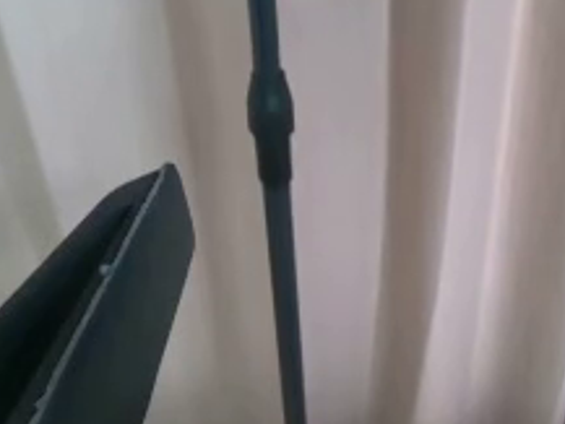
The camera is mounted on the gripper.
Q1. From where this photo was taken, how far away is pixel (253, 100) (inches)? Number only.
A1. 24.7

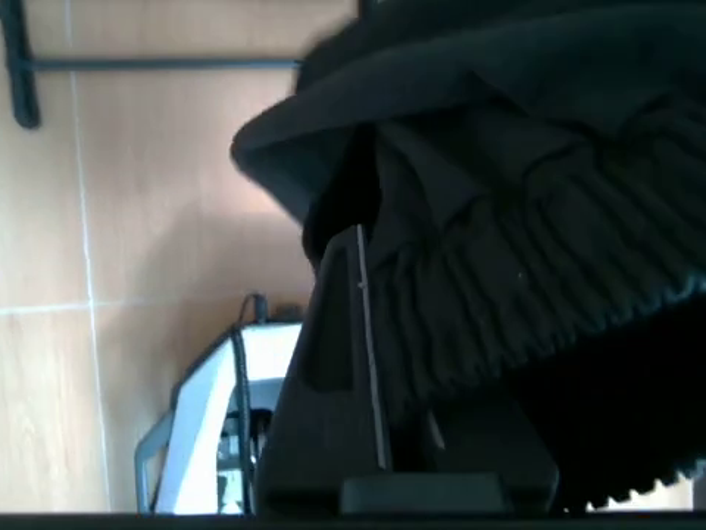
Q2. From where this photo was taken, how far away is pixel (171, 246) (inches)? Number only.
A2. 41.5

